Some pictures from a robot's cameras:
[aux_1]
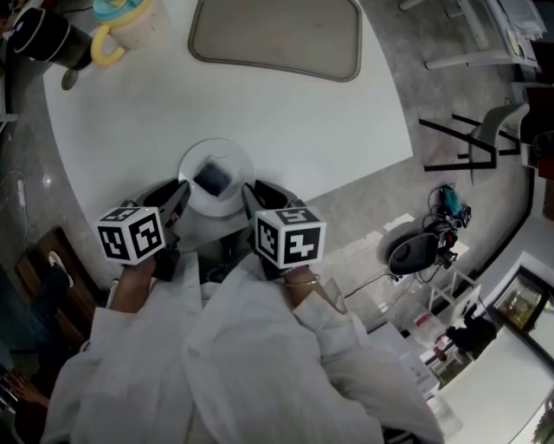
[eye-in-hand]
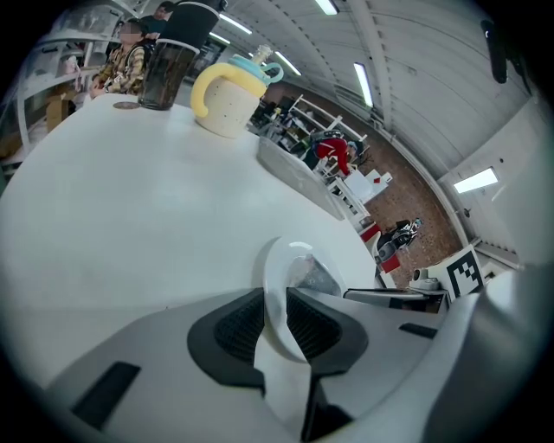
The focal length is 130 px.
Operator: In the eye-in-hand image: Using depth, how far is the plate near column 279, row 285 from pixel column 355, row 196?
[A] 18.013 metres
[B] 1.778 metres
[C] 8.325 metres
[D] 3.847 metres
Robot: B
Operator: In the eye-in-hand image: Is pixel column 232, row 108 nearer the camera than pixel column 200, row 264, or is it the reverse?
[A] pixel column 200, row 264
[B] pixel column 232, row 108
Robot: A
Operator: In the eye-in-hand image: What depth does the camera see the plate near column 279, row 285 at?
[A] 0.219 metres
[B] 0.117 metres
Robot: B
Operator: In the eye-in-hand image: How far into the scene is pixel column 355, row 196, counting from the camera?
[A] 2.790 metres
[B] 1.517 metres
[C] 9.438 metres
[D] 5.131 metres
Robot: B
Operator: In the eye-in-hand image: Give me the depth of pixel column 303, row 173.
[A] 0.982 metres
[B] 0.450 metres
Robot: B
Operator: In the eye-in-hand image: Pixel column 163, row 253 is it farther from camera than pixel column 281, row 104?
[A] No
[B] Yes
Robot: A
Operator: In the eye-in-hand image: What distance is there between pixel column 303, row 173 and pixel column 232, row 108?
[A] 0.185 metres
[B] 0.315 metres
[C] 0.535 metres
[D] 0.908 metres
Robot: B
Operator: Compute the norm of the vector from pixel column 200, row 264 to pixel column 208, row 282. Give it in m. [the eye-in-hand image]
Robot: 0.016 metres
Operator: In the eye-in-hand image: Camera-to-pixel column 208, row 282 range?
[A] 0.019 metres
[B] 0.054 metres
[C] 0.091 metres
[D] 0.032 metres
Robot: C
